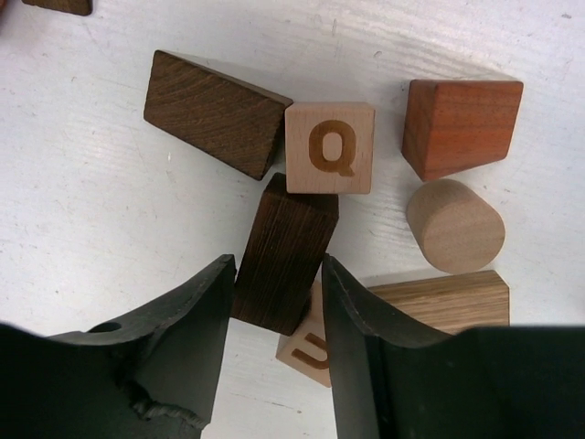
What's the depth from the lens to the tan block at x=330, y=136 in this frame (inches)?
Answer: 4.8
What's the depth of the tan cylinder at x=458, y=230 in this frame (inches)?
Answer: 5.1
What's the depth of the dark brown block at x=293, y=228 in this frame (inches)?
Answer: 5.3
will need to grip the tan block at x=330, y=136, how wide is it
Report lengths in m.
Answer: 0.029
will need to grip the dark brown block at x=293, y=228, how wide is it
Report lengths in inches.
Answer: 1.1
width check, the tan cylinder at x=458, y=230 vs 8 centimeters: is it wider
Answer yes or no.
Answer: No
